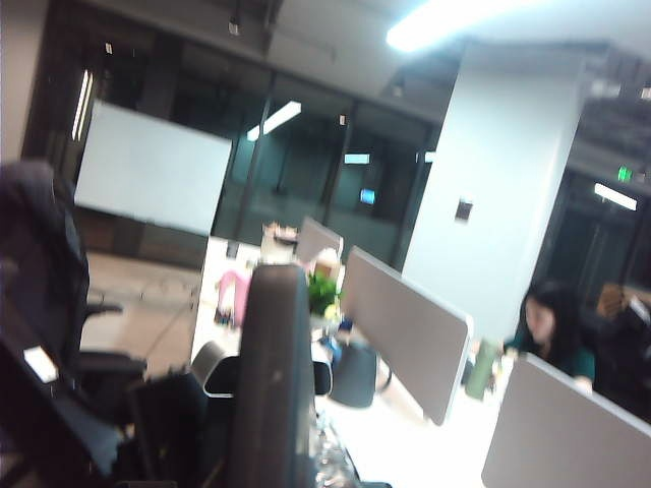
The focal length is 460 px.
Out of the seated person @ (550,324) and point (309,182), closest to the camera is the seated person @ (550,324).
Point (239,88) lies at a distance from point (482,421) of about 431 centimeters.
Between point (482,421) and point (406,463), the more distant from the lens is point (482,421).
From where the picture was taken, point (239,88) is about 490 centimeters away.
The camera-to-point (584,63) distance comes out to 348 centimeters.
